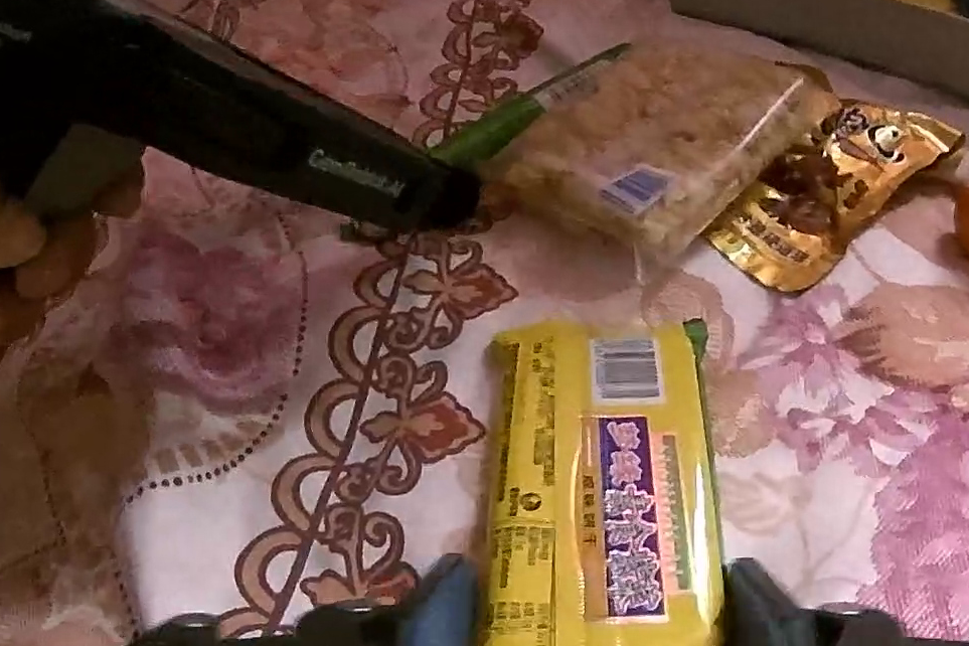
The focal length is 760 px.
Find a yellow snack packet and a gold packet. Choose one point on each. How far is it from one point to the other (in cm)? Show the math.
Yellow snack packet: at (604, 591), depth: about 15.0 cm
Gold packet: at (794, 222), depth: about 23.2 cm
Offset across the image: about 11.3 cm
Depth offset = 23.2 - 15.0 = 8.2 cm
Total distance = sqrt(offset across the image^2 + depth offset^2) = sqrt(11.3^2 + 8.2^2) = 14.0 cm
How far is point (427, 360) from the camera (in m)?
0.205
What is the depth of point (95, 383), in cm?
17.9
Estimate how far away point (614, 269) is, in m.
0.226
